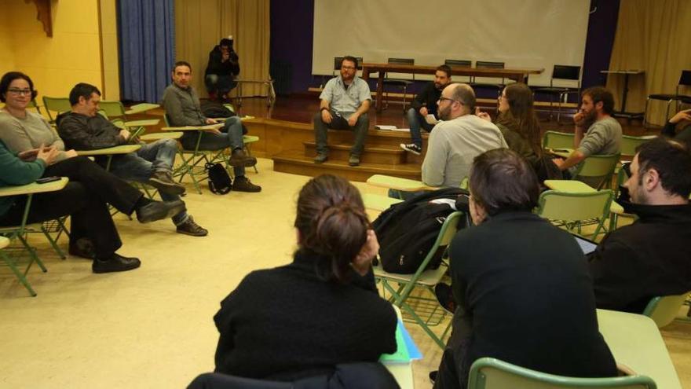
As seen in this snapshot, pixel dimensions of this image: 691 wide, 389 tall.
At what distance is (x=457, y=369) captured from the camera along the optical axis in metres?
1.64

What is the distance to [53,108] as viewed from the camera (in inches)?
223

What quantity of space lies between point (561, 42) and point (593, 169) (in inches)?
261

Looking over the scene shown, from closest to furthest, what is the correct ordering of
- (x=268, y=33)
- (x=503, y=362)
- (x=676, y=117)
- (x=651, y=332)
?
(x=503, y=362) < (x=651, y=332) < (x=676, y=117) < (x=268, y=33)

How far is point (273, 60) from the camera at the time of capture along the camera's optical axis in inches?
444

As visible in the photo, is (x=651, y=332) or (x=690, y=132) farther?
(x=690, y=132)

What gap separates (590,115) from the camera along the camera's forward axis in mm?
4254

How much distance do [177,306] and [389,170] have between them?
10.9 ft

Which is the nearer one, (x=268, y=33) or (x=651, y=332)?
(x=651, y=332)

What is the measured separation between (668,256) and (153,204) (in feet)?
9.43

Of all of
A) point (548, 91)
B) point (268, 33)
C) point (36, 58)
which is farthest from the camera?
point (268, 33)

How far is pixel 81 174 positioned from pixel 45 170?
0.74 ft

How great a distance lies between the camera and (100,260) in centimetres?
333

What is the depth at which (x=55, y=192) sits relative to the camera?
3.11 meters

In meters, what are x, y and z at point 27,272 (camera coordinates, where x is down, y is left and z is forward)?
(0.45, 1.82, 3.29)

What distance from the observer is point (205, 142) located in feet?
17.7

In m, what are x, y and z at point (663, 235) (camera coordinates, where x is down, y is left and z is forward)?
(0.14, -1.06, 1.91)

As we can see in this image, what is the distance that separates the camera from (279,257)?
3752 mm

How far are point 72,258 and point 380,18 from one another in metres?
8.18

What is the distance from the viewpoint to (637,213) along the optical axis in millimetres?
2006

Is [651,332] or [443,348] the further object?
[443,348]

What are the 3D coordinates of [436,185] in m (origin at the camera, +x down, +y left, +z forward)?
(-0.05, -0.52, 3.23)

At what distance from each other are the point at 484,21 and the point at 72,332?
9109 millimetres
